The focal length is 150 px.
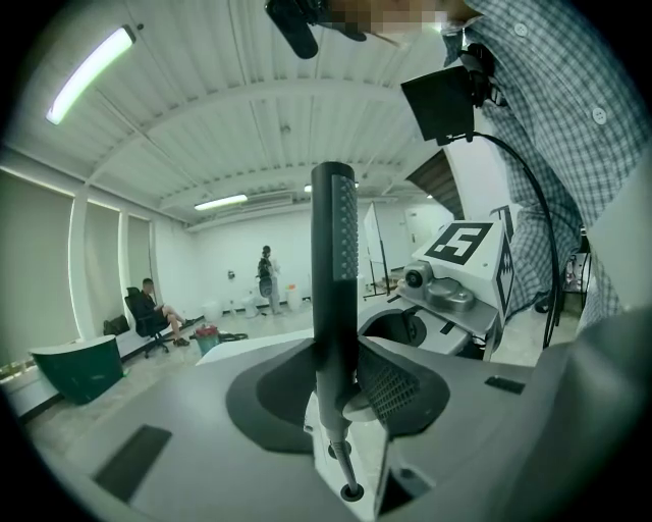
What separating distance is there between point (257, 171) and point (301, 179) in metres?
0.993

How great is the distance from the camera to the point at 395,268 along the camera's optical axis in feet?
16.013

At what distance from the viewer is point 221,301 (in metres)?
3.850

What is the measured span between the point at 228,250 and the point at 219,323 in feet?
6.535

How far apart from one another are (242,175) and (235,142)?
888 mm

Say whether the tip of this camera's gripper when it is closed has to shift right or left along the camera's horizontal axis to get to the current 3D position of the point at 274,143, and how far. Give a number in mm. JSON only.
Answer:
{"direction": "left", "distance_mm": 882}

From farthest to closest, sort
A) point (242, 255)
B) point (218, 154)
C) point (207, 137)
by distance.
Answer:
point (242, 255) > point (218, 154) > point (207, 137)

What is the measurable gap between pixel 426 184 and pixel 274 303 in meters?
4.690

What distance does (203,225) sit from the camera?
3.480 meters

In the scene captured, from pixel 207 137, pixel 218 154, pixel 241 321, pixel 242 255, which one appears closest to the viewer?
pixel 207 137

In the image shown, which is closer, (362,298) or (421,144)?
(421,144)

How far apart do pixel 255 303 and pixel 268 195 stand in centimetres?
265.7

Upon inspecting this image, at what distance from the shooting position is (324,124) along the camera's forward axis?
183.8 cm

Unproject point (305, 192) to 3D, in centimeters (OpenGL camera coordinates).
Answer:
(-68.1, 182.1, -391.8)

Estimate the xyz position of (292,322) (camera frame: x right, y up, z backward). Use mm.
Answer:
(-723, -1202, -2811)

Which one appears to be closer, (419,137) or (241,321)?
(419,137)

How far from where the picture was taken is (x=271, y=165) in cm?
255.1

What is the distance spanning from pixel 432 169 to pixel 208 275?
21.066 feet

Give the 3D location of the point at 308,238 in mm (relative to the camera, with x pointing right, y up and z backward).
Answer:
(-633, 626, -4317)

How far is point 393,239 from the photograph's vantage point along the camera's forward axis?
191.41 inches

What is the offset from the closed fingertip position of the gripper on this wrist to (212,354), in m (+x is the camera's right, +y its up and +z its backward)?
(-0.761, -0.548, -0.646)

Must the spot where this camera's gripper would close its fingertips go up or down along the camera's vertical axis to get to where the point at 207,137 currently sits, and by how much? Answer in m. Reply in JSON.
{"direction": "up", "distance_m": 1.746}

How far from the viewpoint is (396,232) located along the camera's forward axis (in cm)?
487.8

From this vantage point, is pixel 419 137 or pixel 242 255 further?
pixel 242 255

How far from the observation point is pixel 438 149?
83.95 inches

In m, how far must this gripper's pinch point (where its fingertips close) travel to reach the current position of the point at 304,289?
4.334

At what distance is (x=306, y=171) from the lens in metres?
2.773
